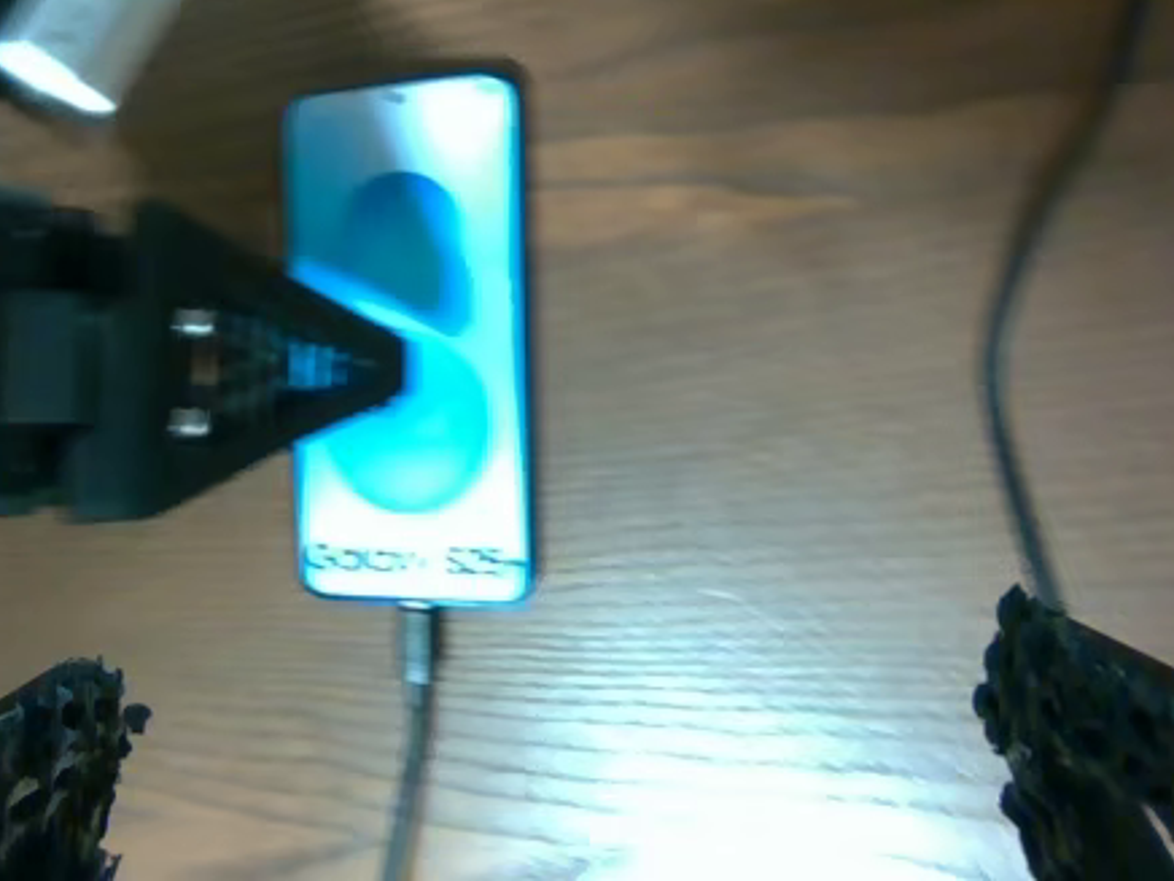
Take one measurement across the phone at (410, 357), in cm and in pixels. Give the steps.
True size ≈ 15.8 cm
Edge pixels: (401, 81), (419, 598)
Apparent size = √((419 - 401)² + (598 - 81)²) = 517 px
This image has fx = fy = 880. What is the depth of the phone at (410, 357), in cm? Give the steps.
Depth = focal length · true size / apparent size = 880 · 15.8 / 517 = 26.9 cm
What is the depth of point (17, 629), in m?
0.339
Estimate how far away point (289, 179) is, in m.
0.281
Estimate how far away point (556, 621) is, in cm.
26.3
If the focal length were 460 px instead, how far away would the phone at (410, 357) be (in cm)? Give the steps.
Depth = focal length · true size / apparent size = 460 · 15.8 / 517 = 14.1 cm
